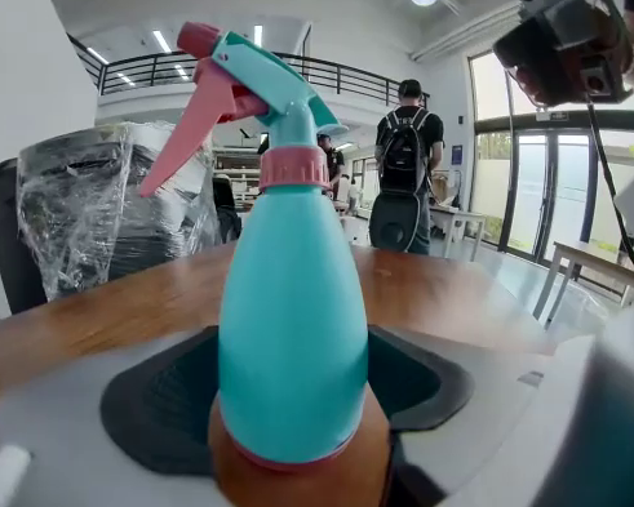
Can you see the pink collar? Answer in JSON.
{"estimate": true}
Tell me the distance between the camera and the spot at pixel (435,134). (Unit: metres) Roughly is fine. Answer in JSON.
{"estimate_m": 1.11}
Estimate how far from the lens the spot at pixel (355,83) is. (Unit: metres) Roughly is fine. Answer in JSON.
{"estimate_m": 3.14}
